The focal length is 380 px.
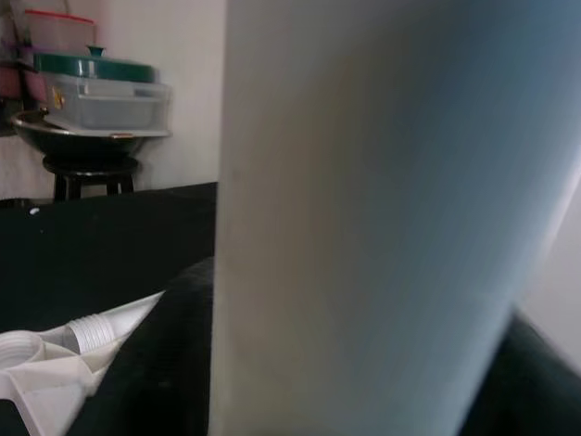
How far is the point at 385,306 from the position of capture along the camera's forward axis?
57 mm

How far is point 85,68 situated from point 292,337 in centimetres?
93.1

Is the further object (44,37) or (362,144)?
(44,37)

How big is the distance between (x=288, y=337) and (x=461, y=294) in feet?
0.091

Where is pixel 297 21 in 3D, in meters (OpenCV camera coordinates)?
(0.001, -0.024, 0.046)

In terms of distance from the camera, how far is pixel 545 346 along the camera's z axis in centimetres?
6.7

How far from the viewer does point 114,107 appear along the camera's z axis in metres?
0.851

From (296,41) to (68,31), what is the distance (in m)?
1.139

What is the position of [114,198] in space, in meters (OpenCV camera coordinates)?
(-0.362, -0.038, 0.774)

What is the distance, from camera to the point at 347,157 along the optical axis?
0.165 feet

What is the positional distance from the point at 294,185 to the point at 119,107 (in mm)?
929

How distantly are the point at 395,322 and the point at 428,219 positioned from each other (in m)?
0.017

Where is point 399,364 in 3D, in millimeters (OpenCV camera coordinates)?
(18, 24, 61)

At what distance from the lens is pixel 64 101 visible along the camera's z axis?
2.692 feet

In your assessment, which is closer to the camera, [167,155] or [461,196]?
[461,196]

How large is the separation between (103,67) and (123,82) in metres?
0.048

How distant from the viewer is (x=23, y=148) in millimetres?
884

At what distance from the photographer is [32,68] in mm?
882

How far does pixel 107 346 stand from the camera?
359 mm

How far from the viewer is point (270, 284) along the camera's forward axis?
59 mm

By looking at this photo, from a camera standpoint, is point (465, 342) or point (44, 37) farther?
point (44, 37)
